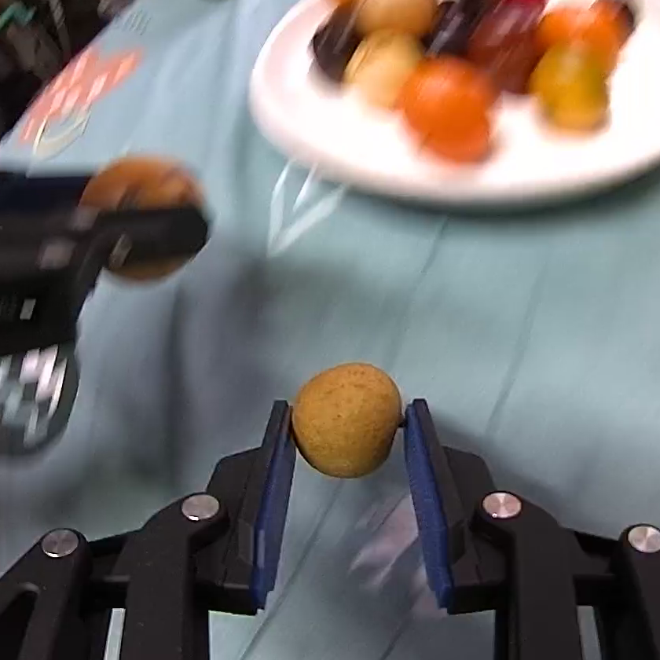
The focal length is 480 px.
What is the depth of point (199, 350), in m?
0.20
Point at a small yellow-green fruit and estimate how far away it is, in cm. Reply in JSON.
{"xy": [348, 412], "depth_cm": 10.7}
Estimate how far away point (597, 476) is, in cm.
13.9
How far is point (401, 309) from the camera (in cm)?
18.9
